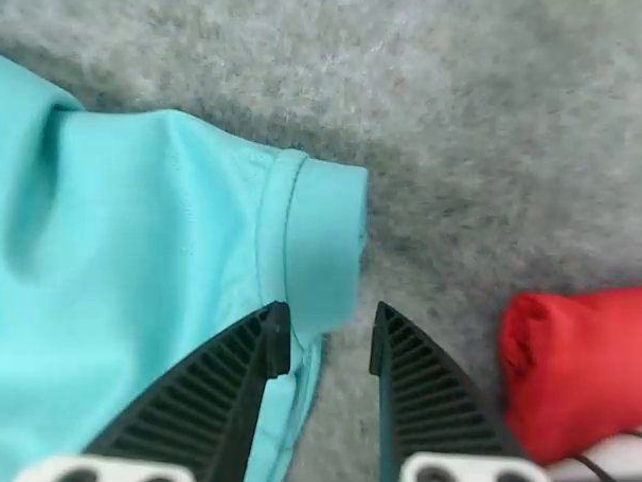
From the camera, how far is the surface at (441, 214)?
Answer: I'd estimate 17.7 cm.
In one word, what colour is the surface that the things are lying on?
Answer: Grey
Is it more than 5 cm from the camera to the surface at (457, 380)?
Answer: Yep.
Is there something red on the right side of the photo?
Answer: Yes, there is something red on the right side.
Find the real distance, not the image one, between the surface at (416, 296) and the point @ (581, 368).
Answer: I get 5.8 cm.
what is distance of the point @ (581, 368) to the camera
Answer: About 15.5 cm from the camera.
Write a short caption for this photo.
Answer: A gripper with black ridged fingers is held over the edge of a piece of turquoise fabric.
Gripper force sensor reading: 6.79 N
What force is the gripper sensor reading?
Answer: The gripper force sensor reads 6.79 N.
